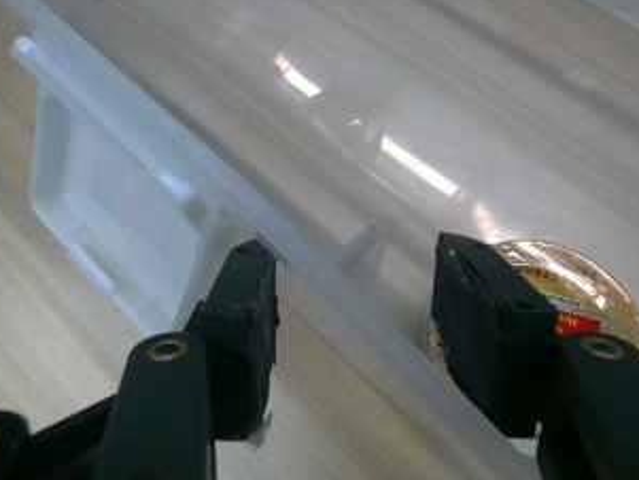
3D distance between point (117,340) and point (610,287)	6.9 in.
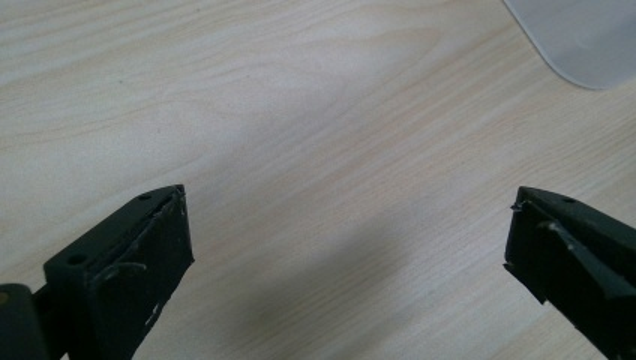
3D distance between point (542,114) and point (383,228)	4.0 in.
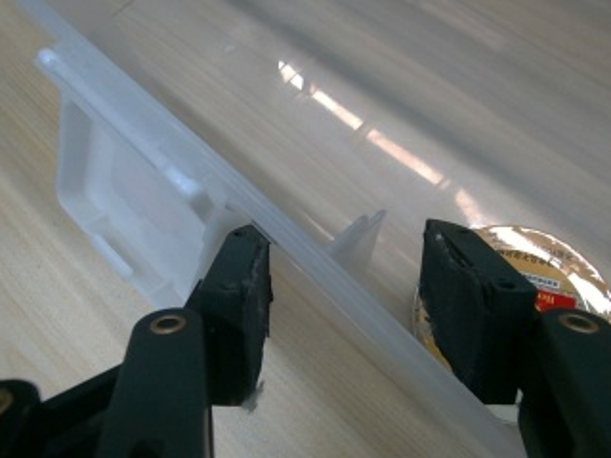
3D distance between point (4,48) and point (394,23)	8.8 in.
